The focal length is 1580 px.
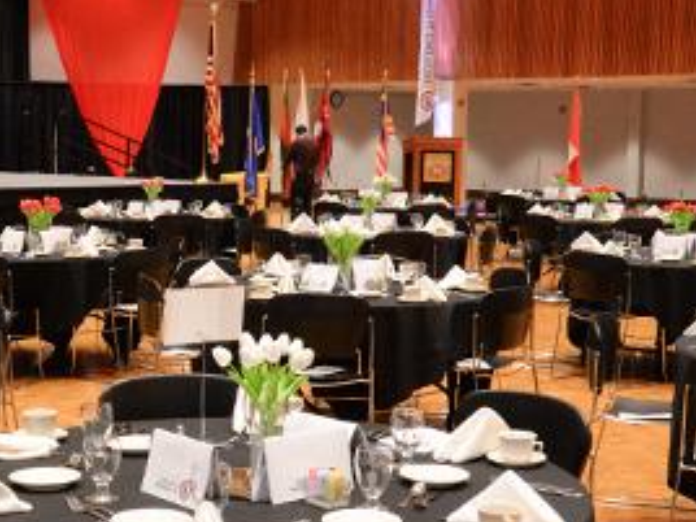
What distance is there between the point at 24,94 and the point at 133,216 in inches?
401

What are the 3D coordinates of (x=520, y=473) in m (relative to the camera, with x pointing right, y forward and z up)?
(0.45, 4.10, -0.55)

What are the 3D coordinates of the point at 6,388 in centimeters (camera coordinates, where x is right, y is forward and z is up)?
(-177, 804, -65)

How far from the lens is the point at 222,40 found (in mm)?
26352

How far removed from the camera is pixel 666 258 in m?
10.6

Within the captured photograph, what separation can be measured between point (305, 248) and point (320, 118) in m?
10.6

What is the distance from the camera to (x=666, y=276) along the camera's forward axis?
1019 cm

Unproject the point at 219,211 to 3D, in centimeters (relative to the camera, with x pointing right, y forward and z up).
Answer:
(-119, 1454, 45)

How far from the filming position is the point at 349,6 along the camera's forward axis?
24.6m

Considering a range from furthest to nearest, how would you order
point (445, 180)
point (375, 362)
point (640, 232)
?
point (445, 180), point (640, 232), point (375, 362)

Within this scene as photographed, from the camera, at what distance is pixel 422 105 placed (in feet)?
77.5

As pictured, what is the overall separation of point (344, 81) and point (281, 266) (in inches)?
635

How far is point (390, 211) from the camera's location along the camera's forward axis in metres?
16.5

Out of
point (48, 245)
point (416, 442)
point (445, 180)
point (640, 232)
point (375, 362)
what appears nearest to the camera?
point (416, 442)

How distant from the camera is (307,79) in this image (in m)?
25.5

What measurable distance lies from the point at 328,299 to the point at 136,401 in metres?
2.82

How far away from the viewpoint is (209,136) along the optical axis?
21.9 m

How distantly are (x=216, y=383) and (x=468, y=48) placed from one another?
18.8 m

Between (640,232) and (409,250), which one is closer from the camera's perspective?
(409,250)

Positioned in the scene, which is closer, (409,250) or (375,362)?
(375,362)

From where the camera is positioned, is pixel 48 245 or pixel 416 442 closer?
pixel 416 442

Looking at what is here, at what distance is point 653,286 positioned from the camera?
1025cm

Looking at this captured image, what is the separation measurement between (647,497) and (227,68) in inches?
787
